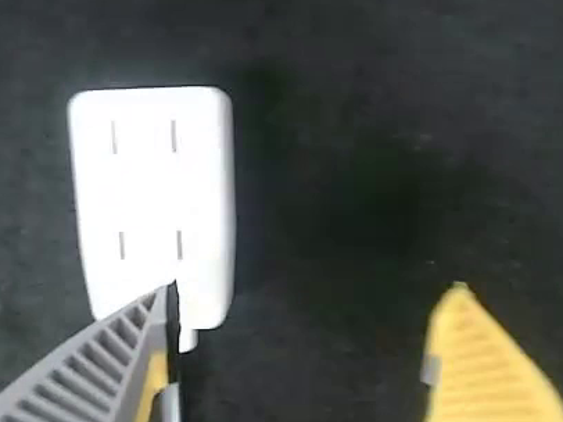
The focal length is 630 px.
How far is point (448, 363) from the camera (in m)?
0.103
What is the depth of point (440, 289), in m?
0.143
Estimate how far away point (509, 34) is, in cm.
13.4
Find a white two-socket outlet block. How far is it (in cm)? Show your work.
Pixel: (151, 146)
Opposite edges: (78, 222), (235, 217)
Span in pixels = sqrt((235 - 78)**2 + (222 - 217)**2) = 157 px
Actual span ~ 3.4 cm
Distance from the camera = focal length * actual span / span in pixels = 630 * 3.4 / 157 = 13.6 cm
